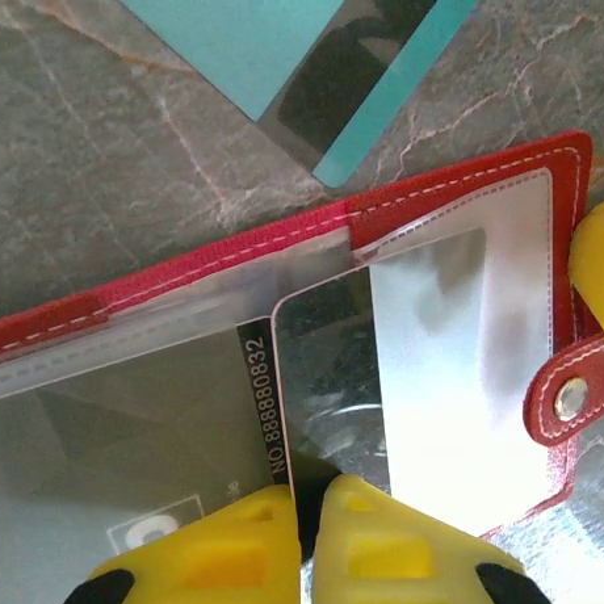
Fingertips to the teal credit card located at column 321, row 71: how far? Report lengths in m. Reply in plain English. -> About 0.074 metres.
